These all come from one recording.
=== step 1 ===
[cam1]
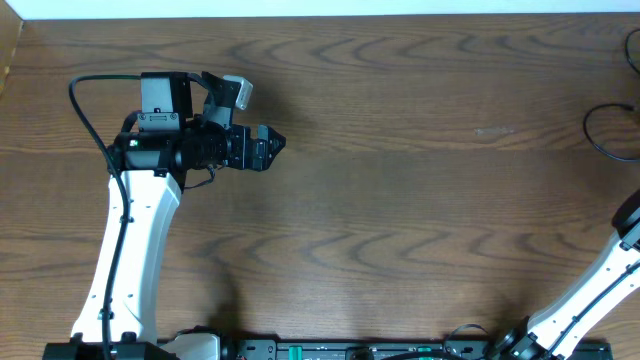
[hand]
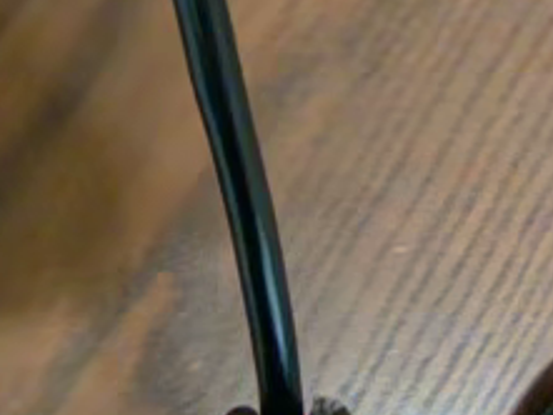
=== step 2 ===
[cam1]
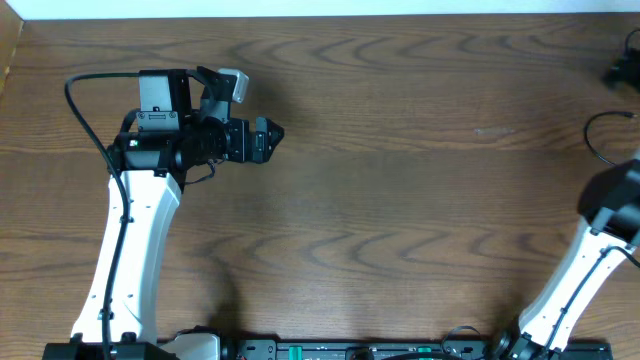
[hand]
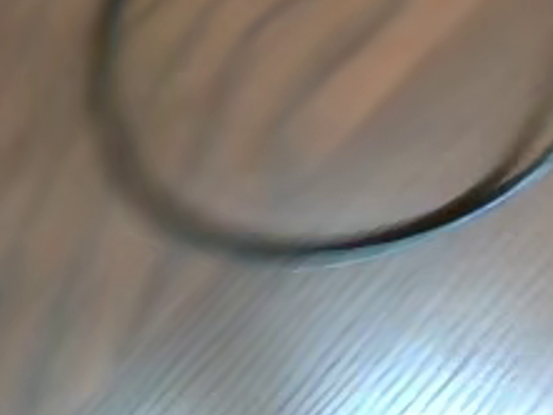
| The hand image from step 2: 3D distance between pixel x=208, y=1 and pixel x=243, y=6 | 1.0 cm. |
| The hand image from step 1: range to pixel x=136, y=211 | 13.8 cm. |
